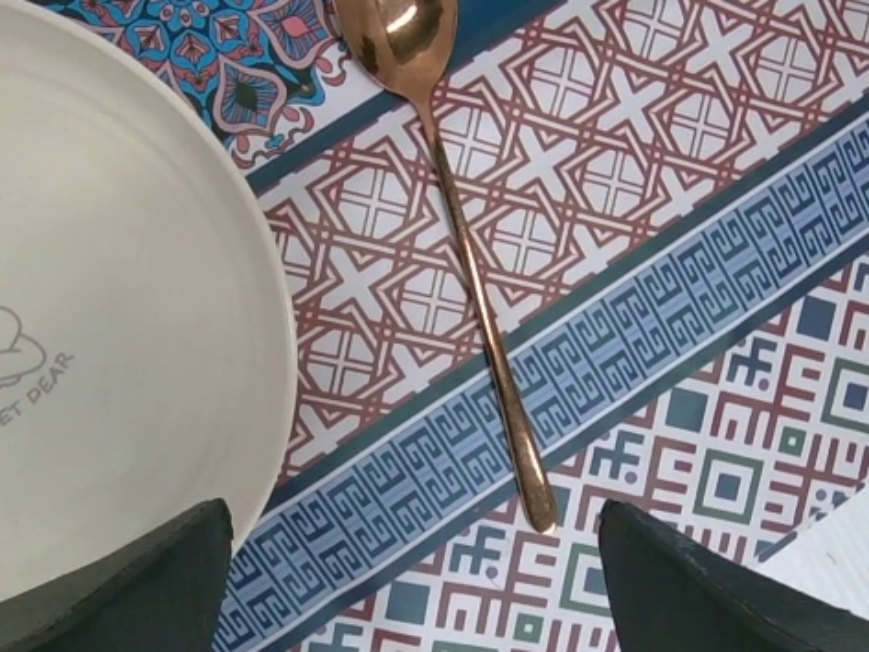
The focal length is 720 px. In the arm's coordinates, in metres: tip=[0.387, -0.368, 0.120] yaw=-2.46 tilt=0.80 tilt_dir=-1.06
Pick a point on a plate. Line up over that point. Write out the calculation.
Plate: at (63, 329)
Going straight down, the gripper lands at: (365, 451)
Error right in the picture ≈ -0.097 m
Error up in the picture ≈ 0.043 m
Picture right, in the arm's axes = (cos(yaw), sin(yaw)) = (cos(-2.46), sin(-2.46)) = (-0.777, -0.630)
Picture up, in the arm's axes = (-sin(yaw), cos(yaw)) = (0.630, -0.777)
Move = error right · picture right + error up · picture up = -0.097 · (-0.777, -0.630) + 0.043 · (0.630, -0.777) = (0.102, 0.028) m
New position = tip + move = (0.387, -0.368) + (0.102, 0.028) = (0.489, -0.340) m
Distance to move = √(0.102² + 0.028²) = 0.106 m
Lined up before moving (within 0.02 m)? 0.106 ≥ 0.02, so no
